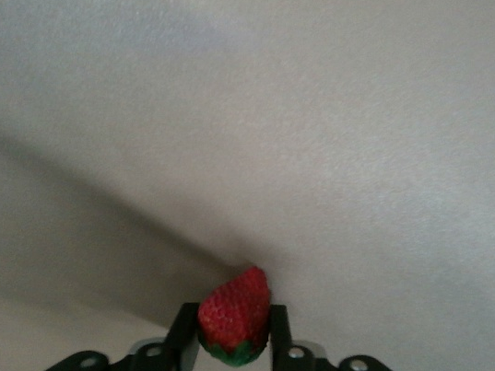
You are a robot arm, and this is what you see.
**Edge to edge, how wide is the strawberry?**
The strawberry: about 2.8 cm.

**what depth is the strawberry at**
The strawberry sits about 13.4 cm away.

